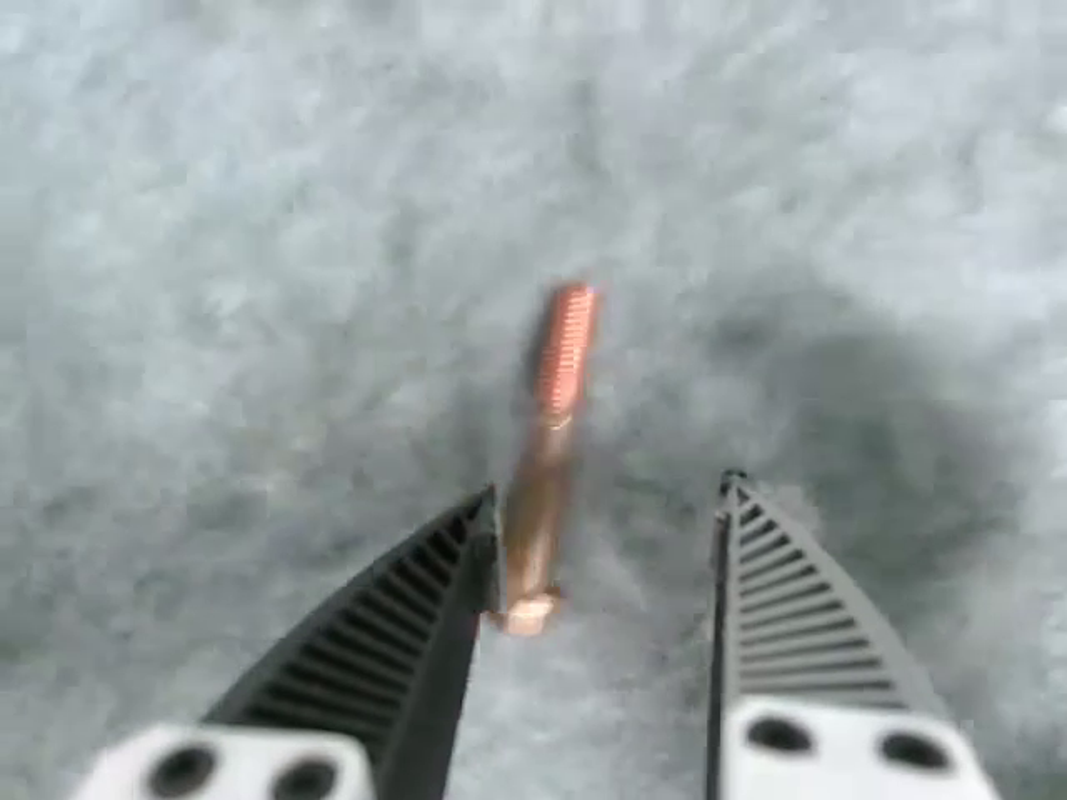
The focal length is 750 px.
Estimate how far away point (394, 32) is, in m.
0.167
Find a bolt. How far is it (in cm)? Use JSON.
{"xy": [547, 449], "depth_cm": 17.3}
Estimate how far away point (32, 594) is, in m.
0.176
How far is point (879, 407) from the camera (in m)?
0.172
